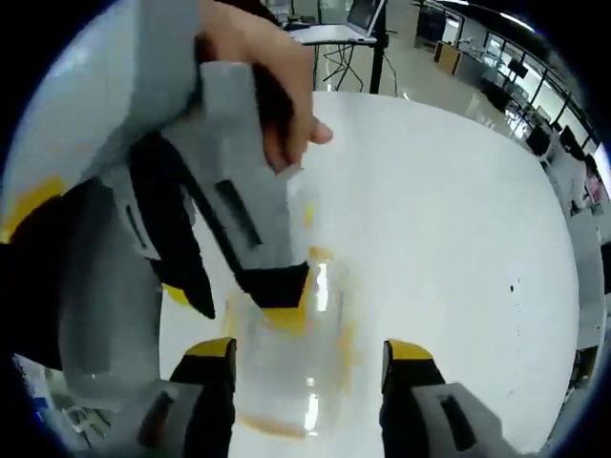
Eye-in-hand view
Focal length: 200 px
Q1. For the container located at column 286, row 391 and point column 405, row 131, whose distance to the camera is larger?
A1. point column 405, row 131

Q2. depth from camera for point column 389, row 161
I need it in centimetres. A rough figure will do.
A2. approx. 31 centimeters

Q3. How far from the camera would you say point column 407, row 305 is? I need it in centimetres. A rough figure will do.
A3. approx. 22 centimeters

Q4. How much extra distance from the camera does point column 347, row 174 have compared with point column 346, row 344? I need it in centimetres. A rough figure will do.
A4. approx. 8 centimeters

